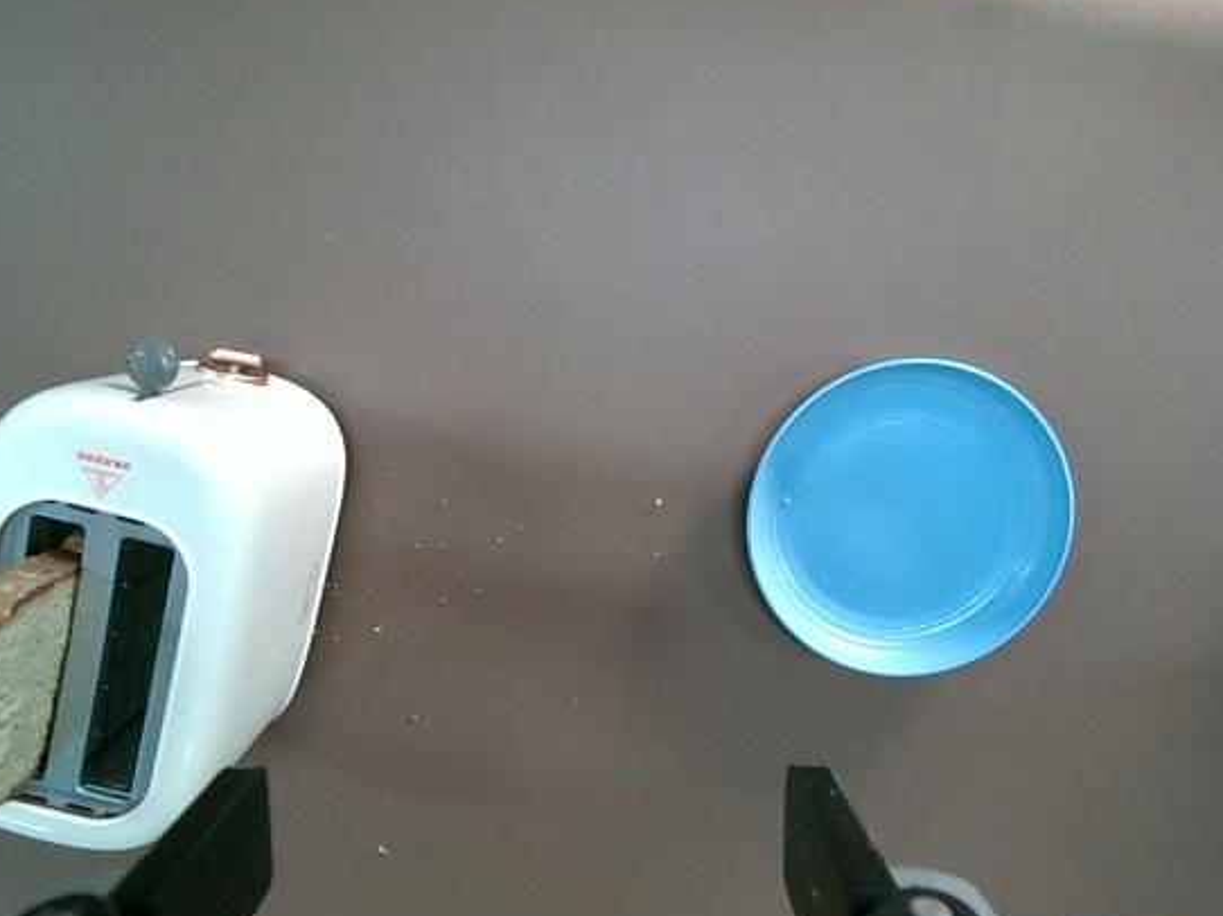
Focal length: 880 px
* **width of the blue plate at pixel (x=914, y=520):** 20.1 centimeters.
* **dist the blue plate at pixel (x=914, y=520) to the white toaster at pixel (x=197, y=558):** 41.3 centimeters.
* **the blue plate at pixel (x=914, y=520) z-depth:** 54.9 centimeters.
